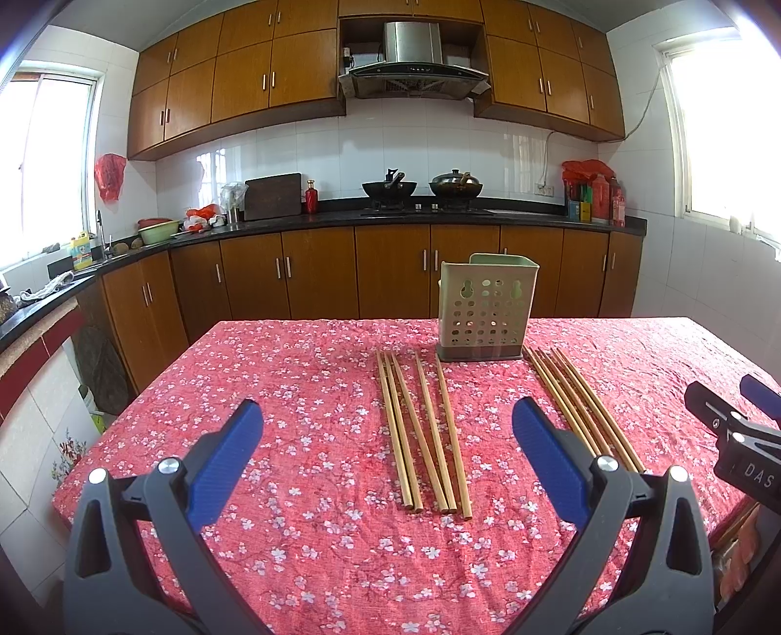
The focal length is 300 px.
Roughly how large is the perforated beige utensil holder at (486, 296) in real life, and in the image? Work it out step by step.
Real span ≈ 15.6 cm
Opposite edges: (485, 359), (490, 254)
Span in pixels = √((490 - 485)² + (359 - 254)²) = 105 px
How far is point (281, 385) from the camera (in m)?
0.373
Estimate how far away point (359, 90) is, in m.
1.482
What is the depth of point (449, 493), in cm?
21.7
